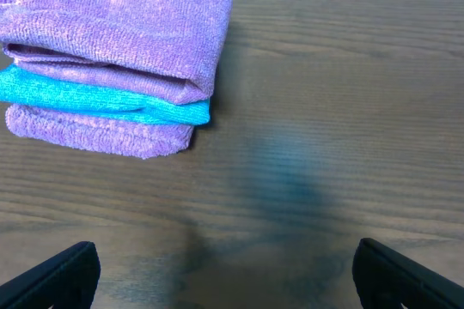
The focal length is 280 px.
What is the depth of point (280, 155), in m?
0.219
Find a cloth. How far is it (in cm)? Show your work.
Pixel: (82, 132)
Endpoints: (6, 122), (188, 144)
Span in the image = √((188 - 6)² + (144 - 122)²) = 183 px
Real span ≈ 14.4 cm
Depth = focal length · real span / span in the image = 280 · 14.4 / 183 = 22.0 cm
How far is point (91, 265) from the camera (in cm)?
9.6
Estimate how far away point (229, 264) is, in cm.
17.8
